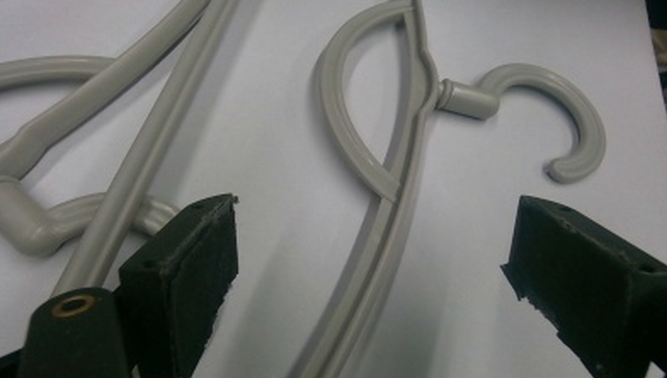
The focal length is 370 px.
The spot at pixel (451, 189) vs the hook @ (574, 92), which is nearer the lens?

The spot at pixel (451, 189).

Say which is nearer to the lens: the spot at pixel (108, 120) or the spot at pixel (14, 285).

The spot at pixel (14, 285).

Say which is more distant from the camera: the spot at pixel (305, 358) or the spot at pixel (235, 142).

The spot at pixel (235, 142).

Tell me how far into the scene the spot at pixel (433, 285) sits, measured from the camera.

Roughly 13.0 cm.

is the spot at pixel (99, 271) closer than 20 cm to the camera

Yes.

